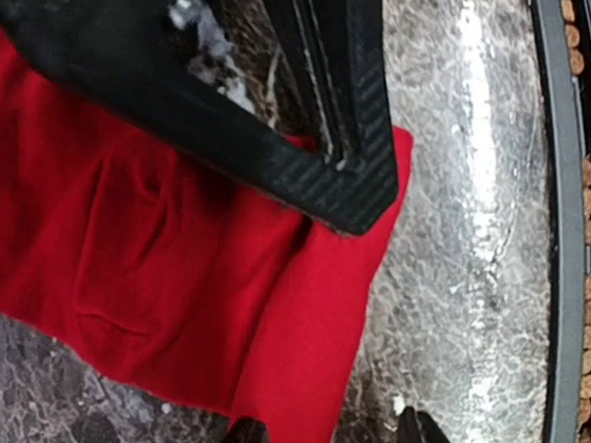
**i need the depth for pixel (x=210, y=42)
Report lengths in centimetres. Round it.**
Pixel (x=210, y=42) is at a depth of 13 centimetres.

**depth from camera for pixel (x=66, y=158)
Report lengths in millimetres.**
Seen from the camera, pixel (x=66, y=158) lies at a depth of 132 millimetres.

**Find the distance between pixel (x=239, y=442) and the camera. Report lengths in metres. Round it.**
In this image, the depth of pixel (x=239, y=442) is roughly 0.08 metres.

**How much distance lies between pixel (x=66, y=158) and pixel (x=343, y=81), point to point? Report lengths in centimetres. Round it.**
The distance of pixel (x=66, y=158) from pixel (x=343, y=81) is about 9 centimetres.

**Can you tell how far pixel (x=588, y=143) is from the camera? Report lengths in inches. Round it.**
The depth of pixel (x=588, y=143) is 5 inches.

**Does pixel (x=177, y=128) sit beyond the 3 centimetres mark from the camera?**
Yep.

